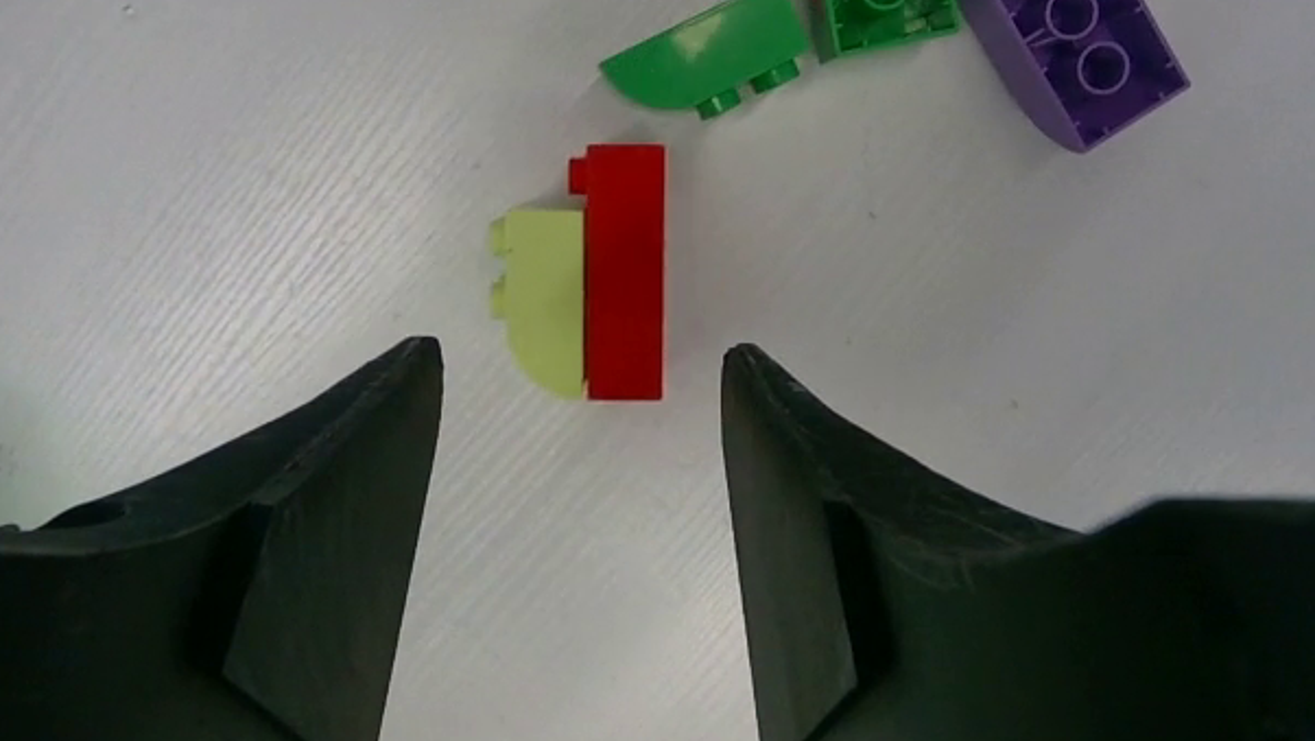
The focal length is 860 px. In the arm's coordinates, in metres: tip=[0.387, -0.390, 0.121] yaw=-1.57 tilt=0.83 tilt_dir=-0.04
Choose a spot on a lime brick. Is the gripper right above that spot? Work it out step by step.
Lime brick: pixel (545, 302)
Where the gripper would land: (575, 317)
Error right in the picture ≈ -0.007 m
Error up in the picture ≈ 0.004 m
Picture right, in the arm's axes = (cos(yaw), sin(yaw)) = (cos(-1.57), sin(-1.57)) = (0.001, -1.000)
Picture up, in the arm's axes = (-sin(yaw), cos(yaw)) = (1.000, 0.001)
Move = error right · picture right + error up · picture up = -0.007 · (0.001, -1.000) + 0.004 · (1.000, 0.001) = (0.004, 0.007) m
Goal = tip + move = (0.387, -0.390) + (0.004, 0.007) = (0.391, -0.383) m
Length of the move = √(0.004² + 0.007²) = 0.008 m
Lined up (within 0.02 m)? 0.008 < 0.02, so yes
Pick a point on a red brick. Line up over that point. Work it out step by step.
Red brick: pixel (623, 269)
Where the gripper would land: (575, 317)
Error right in the picture ≈ 0.012 m
Error up in the picture ≈ 0.012 m
Picture right, in the arm's axes = (cos(yaw), sin(yaw)) = (cos(-1.57), sin(-1.57)) = (0.001, -1.000)
Picture up, in the arm's axes = (-sin(yaw), cos(yaw)) = (1.000, 0.001)
Move = error right · picture right + error up · picture up = 0.012 · (0.001, -1.000) + 0.012 · (1.000, 0.001) = (0.012, -0.012) m
Goal = tip + move = (0.387, -0.390) + (0.012, -0.012) = (0.399, -0.402) m
Length of the move = √(0.012² + (-0.012)²) = 0.017 m
Already lined up (within 0.02 m)? 0.017 < 0.02, so yes
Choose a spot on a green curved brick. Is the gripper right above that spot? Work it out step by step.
Green curved brick: pixel (708, 68)
Where the gripper would land: (575, 317)
Error right in the picture ≈ 0.032 m
Error up in the picture ≈ 0.060 m
Picture right, in the arm's axes = (cos(yaw), sin(yaw)) = (cos(-1.57), sin(-1.57)) = (0.001, -1.000)
Picture up, in the arm's axes = (-sin(yaw), cos(yaw)) = (1.000, 0.001)
Move = error right · picture right + error up · picture up = 0.032 · (0.001, -1.000) + 0.060 · (1.000, 0.001) = (0.060, -0.032) m
Goal = tip + move = (0.387, -0.390) + (0.060, -0.032) = (0.447, -0.422) m
Length of the move = √(0.060² + (-0.032)²) = 0.068 m
Lined up (within 0.02 m)? 0.068 ≥ 0.02, so no
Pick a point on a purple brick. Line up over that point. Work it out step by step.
Purple brick: pixel (1067, 7)
Where the gripper would land: (575, 317)
Error right in the picture ≈ 0.125 m
Error up in the picture ≈ 0.079 m
Picture right, in the arm's axes = (cos(yaw), sin(yaw)) = (cos(-1.57), sin(-1.57)) = (0.001, -1.000)
Picture up, in the arm's axes = (-sin(yaw), cos(yaw)) = (1.000, 0.001)
Move = error right · picture right + error up · picture up = 0.125 · (0.001, -1.000) + 0.079 · (1.000, 0.001) = (0.079, -0.125) m
Goal = tip + move = (0.387, -0.390) + (0.079, -0.125) = (0.466, -0.515) m
Length of the move = √(0.079² + (-0.125)²) = 0.148 m
Already lined up (within 0.02 m)? 0.148 ≥ 0.02, so no
